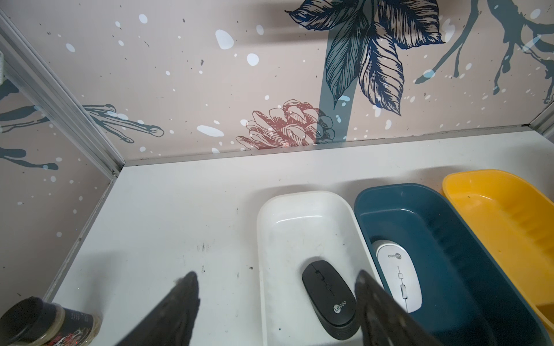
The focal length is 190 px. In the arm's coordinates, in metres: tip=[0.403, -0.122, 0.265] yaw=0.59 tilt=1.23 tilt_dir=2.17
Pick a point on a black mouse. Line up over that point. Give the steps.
Black mouse: at (331, 297)
Spot straight below the gripper: (278, 335)
Error right in the image ≈ 0.078 m
Error up in the image ≈ 0.037 m
Image right, in the arm's axes = (cos(yaw), sin(yaw)) = (cos(0.59), sin(0.59)) = (0.831, 0.556)
Image up, in the arm's axes = (-sin(yaw), cos(yaw)) = (-0.556, 0.831)
Move = error right · image right + error up · image up = 0.078 · (0.831, 0.556) + 0.037 · (-0.556, 0.831) = (0.044, 0.074) m
Goal = tip + move = (0.403, -0.122) + (0.044, 0.074) = (0.447, -0.048) m
Distance to move = √(0.044² + 0.074²) = 0.086 m
Lined up before the move (within 0.02 m)? 0.086 ≥ 0.02, so no
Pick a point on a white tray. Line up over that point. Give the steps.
White tray: at (308, 228)
Spot straight below the gripper: (278, 335)
Error right in the image ≈ 0.060 m
Error up in the image ≈ 0.150 m
Image right, in the arm's axes = (cos(yaw), sin(yaw)) = (cos(0.59), sin(0.59)) = (0.831, 0.556)
Image up, in the arm's axes = (-sin(yaw), cos(yaw)) = (-0.556, 0.831)
Move = error right · image right + error up · image up = 0.060 · (0.831, 0.556) + 0.150 · (-0.556, 0.831) = (-0.034, 0.158) m
Goal = tip + move = (0.403, -0.122) + (-0.034, 0.158) = (0.369, 0.036) m
Distance to move = √((-0.034)² + 0.158²) = 0.162 m
Lined up before the move (within 0.02 m)? 0.162 ≥ 0.02, so no
